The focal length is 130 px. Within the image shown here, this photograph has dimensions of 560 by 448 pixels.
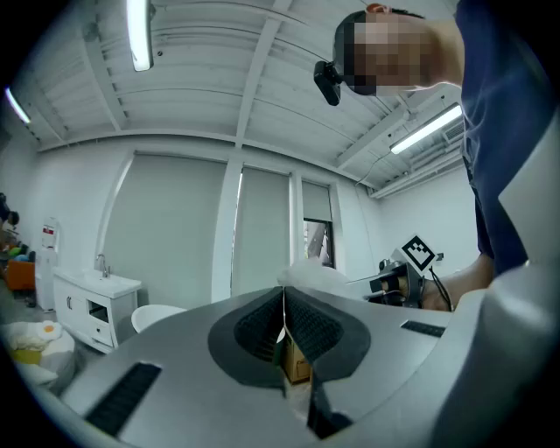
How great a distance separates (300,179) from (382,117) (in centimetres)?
153.3

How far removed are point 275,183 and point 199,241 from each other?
1.364 meters

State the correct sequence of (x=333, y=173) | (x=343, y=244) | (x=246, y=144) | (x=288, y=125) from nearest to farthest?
(x=288, y=125), (x=246, y=144), (x=343, y=244), (x=333, y=173)

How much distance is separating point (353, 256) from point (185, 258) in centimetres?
248.8

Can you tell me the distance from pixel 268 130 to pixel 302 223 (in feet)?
4.657

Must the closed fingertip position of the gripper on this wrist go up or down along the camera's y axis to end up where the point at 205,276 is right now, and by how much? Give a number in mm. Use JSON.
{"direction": "down", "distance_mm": 581}

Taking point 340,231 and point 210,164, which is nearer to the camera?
point 210,164

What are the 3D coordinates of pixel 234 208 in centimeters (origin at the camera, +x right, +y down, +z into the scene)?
(-57.7, -18.1, 159.6)

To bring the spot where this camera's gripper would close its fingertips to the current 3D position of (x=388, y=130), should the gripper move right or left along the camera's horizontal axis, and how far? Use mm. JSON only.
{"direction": "right", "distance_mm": 1435}

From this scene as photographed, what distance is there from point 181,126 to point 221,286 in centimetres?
212.8

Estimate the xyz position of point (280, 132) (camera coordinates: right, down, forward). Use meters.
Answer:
(-0.008, -1.305, 1.680)

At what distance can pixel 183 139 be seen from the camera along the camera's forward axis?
56.82 inches

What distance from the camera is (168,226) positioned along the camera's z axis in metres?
1.322

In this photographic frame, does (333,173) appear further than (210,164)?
Yes

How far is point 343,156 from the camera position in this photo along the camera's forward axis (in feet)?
6.589

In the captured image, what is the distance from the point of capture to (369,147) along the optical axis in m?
1.593

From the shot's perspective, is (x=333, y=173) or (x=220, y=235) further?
(x=333, y=173)

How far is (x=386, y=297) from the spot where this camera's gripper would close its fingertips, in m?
0.177

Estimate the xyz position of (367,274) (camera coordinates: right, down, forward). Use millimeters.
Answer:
(1606, 959, 2119)

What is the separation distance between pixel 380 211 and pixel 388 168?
3.454 feet

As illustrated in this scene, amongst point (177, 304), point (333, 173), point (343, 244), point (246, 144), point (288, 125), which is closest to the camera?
point (177, 304)

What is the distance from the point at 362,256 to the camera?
2.168m

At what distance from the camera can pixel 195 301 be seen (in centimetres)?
124.4

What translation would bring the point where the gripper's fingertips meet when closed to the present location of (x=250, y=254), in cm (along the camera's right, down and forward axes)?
(-39.6, 34.6, 153.3)

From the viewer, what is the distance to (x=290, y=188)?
210.6cm

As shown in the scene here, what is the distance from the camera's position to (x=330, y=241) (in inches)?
90.92

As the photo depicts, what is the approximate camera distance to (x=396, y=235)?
2.369 m
